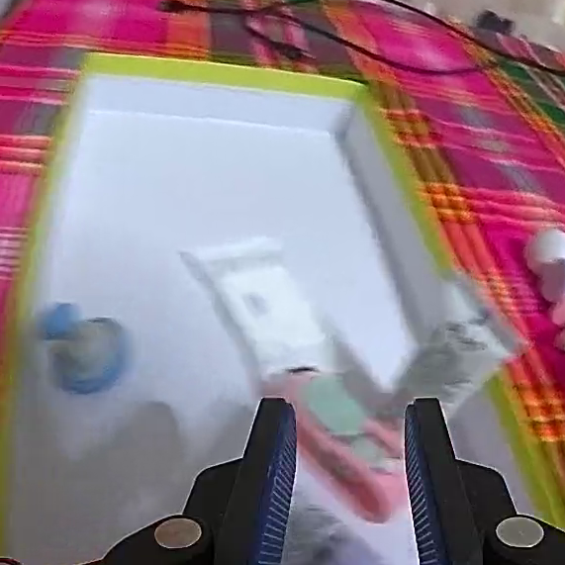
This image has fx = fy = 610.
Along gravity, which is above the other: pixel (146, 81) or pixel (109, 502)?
Pixel (146, 81) is higher.
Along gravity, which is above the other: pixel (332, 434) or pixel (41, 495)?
Pixel (332, 434) is higher.
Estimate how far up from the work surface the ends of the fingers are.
I'd estimate 0.063 m.
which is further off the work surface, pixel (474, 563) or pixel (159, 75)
Pixel (474, 563) is higher.
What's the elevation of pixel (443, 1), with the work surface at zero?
Its height is 0.017 m.
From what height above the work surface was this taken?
It's 0.171 m up.
